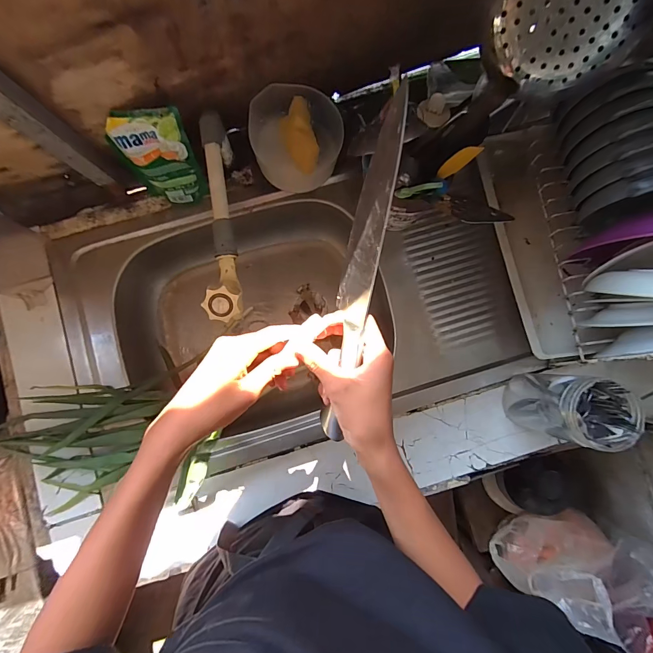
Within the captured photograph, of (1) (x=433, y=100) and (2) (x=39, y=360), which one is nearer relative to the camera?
(1) (x=433, y=100)

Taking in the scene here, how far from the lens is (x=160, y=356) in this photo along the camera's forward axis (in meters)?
0.683

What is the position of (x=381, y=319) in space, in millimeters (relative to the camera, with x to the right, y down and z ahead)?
(98, -12, 631)

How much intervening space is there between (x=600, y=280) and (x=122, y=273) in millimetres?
762

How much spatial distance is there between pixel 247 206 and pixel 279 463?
0.452 metres

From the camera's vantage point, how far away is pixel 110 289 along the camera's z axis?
624mm

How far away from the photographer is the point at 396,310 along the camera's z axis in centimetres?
62.4

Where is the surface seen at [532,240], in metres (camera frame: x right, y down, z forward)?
(0.359, -0.150, 0.616)

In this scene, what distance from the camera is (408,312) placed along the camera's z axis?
0.622 metres

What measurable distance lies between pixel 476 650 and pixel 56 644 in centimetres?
31.7

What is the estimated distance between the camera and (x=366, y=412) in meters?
0.318

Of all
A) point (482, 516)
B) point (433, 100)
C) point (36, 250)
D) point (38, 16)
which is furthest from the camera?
point (482, 516)

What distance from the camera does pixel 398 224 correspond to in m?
0.598

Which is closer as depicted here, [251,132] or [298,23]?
[298,23]

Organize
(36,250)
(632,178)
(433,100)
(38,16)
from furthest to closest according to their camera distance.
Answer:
1. (36,250)
2. (433,100)
3. (632,178)
4. (38,16)

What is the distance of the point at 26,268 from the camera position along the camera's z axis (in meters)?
0.661

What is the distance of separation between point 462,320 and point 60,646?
61.6cm

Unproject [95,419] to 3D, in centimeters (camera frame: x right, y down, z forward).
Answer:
(-37.4, 15.1, 57.3)

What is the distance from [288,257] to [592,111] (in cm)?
51.8

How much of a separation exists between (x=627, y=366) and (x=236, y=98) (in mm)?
762

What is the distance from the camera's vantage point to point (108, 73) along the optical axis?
0.431 metres

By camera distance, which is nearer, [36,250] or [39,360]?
[39,360]

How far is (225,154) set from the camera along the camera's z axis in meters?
0.600
